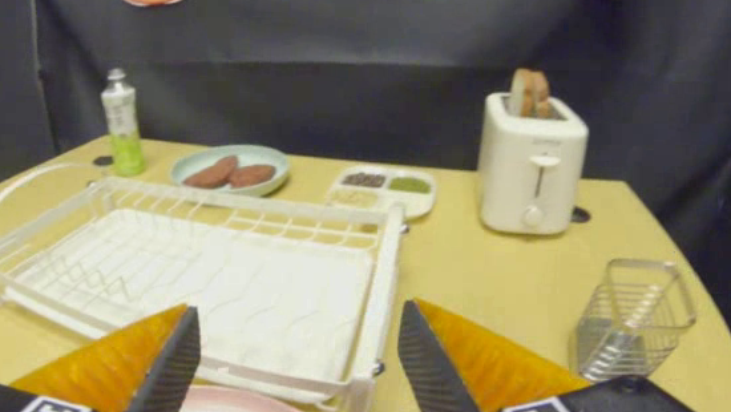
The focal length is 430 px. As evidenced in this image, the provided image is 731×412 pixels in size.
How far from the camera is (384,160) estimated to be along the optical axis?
34.60 inches

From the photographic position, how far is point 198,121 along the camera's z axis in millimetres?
910

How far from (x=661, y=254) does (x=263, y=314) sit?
19.64 inches

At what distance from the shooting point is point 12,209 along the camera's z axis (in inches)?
20.02

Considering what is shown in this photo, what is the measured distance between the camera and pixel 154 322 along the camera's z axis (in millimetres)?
127

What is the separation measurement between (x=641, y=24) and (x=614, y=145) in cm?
29.6

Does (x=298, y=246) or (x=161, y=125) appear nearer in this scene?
(x=298, y=246)

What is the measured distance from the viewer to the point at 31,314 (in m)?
0.323

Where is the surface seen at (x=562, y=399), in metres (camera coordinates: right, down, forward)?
(0.047, 0.053, 0.082)

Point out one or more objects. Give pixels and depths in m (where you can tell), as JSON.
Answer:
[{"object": "bottle", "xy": [122, 124], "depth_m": 0.636}, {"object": "white dish rack", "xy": [186, 281], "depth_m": 0.411}, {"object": "toaster", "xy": [532, 164], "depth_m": 0.495}, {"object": "table", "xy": [505, 281], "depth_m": 0.462}, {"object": "wire basket", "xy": [634, 316]}]

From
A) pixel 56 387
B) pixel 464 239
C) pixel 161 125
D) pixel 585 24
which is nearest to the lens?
pixel 56 387

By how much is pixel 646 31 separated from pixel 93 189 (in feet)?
3.401

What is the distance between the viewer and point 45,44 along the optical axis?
83.8 centimetres

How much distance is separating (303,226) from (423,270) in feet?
0.547

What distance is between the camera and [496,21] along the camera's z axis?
28.26 inches

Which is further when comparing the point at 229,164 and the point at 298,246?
the point at 229,164

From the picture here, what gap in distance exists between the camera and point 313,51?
31.44 inches

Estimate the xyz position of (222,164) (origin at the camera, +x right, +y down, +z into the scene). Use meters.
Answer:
(-0.245, -0.080, 0.707)
